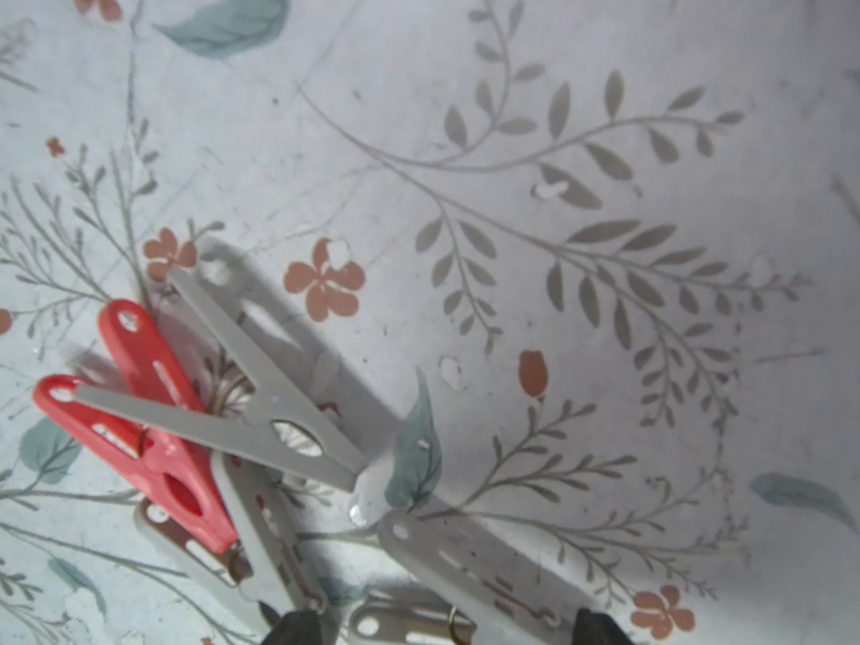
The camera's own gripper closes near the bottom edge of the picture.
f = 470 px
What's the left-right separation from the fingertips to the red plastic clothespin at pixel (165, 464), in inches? 2.5 to the left
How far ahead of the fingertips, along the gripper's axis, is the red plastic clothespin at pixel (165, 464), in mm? 22
